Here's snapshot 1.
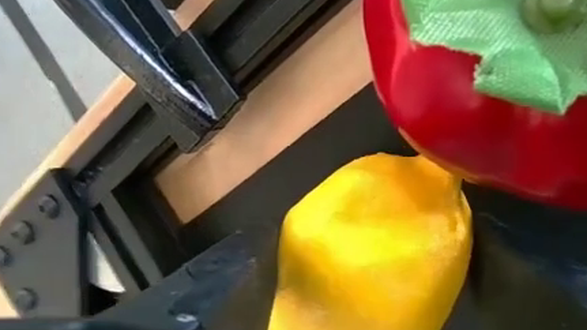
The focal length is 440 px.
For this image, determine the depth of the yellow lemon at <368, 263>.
8.9 cm
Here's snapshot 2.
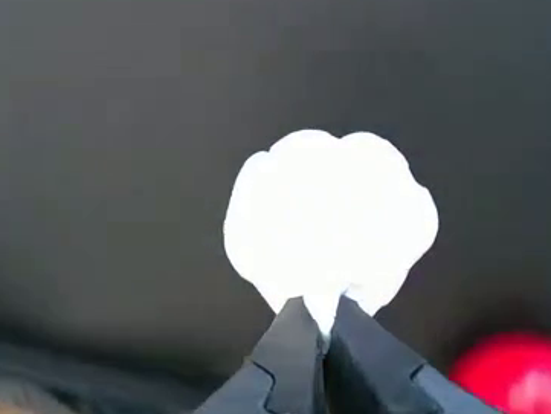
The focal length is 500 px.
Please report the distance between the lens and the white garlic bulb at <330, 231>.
12.1 cm
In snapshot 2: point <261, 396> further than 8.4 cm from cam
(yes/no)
no
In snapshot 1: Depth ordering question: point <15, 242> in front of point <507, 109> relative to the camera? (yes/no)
no
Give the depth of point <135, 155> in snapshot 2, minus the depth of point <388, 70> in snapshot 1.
15.4 cm
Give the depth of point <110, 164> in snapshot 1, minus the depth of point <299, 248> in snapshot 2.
3.3 cm
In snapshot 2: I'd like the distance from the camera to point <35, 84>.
21.5 cm
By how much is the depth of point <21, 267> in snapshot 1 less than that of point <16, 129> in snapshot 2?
4.1 cm
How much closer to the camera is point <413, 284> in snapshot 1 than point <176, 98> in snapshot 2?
12.5 cm
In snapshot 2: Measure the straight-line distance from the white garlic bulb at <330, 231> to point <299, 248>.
0.9 cm
